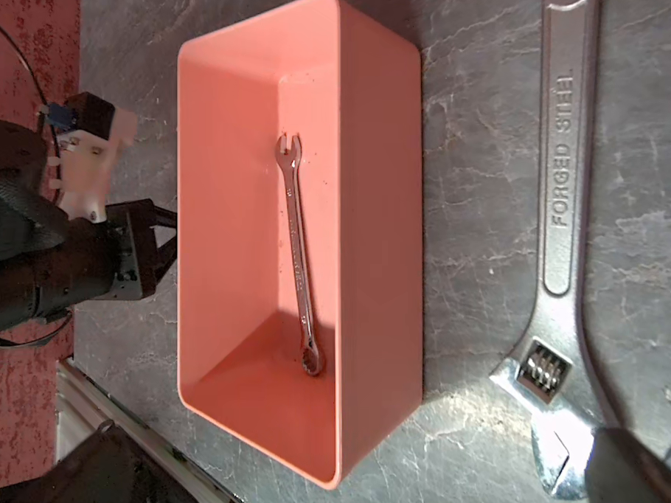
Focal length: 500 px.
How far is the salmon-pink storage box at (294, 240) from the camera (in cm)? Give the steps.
Physical span ≈ 16.7 cm
Endpoints: (178, 240), (422, 240)
Span in pixels = 422 − 178 = 244 px
Depth = focal length × physical span / span in pixels = 500 × 16.7 / 244 = 34.2 cm
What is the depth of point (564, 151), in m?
0.248
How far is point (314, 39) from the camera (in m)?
0.318
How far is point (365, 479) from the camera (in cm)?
34.4
